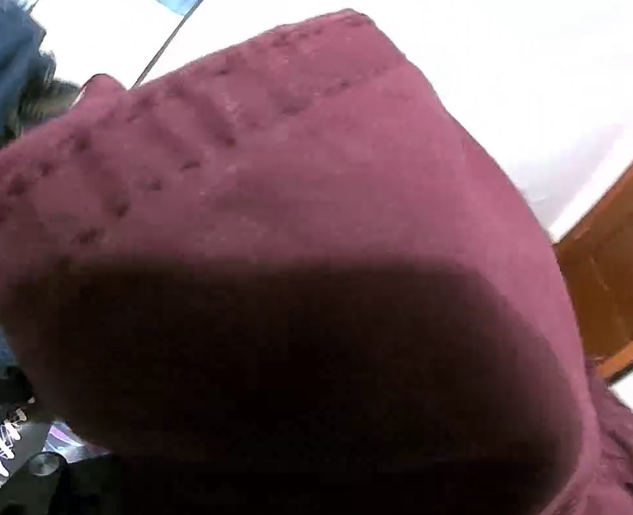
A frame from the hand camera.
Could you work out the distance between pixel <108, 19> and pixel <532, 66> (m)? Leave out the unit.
1.463
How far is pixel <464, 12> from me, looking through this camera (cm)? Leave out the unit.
109.8
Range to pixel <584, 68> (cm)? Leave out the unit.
124.0
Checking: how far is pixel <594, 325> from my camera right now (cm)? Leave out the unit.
151.9
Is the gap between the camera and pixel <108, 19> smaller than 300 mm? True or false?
False.
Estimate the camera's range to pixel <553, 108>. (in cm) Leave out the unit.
139.5
